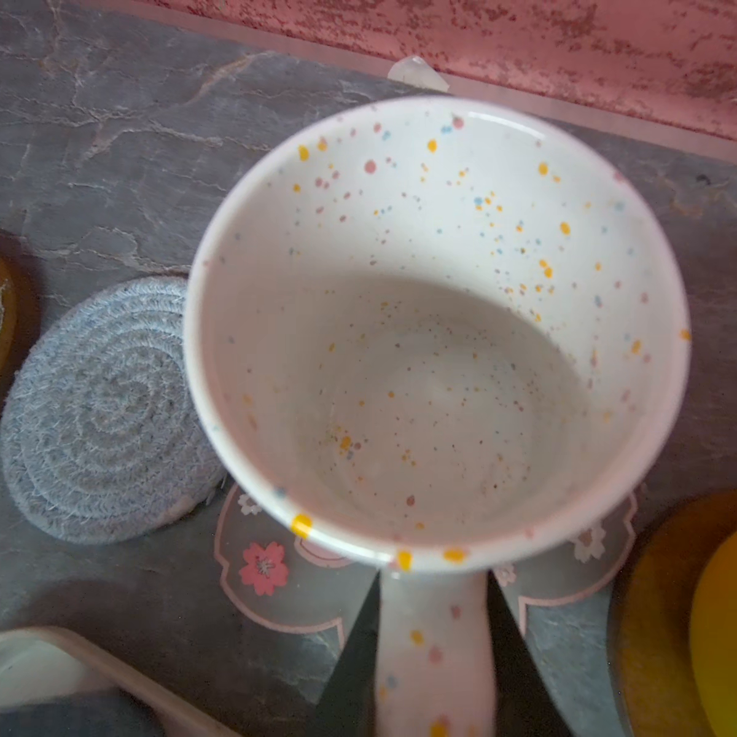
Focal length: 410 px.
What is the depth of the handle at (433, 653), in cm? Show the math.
Actual span ≈ 1.7 cm
Endpoints: (377, 653), (491, 653)
Apparent span = 491 - 377 = 114 px
Distance from the camera = focal length · actual span / apparent span = 410 · 1.7 / 114 = 6.1 cm
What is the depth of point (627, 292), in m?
0.08
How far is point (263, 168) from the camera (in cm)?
8.4
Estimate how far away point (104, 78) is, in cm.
23.7
